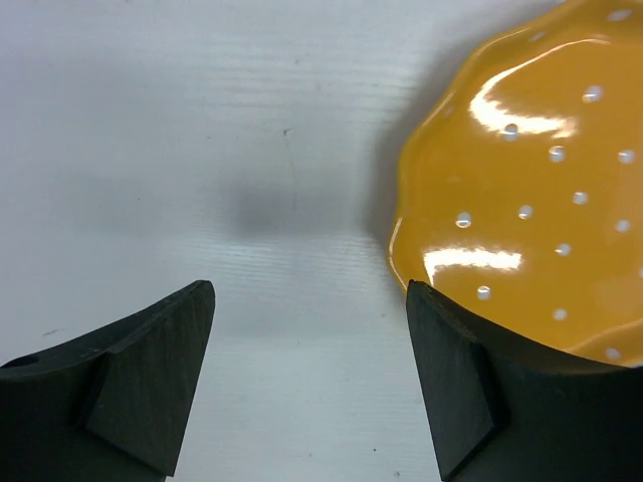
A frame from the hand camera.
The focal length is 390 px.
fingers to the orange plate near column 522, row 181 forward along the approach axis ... 67 mm
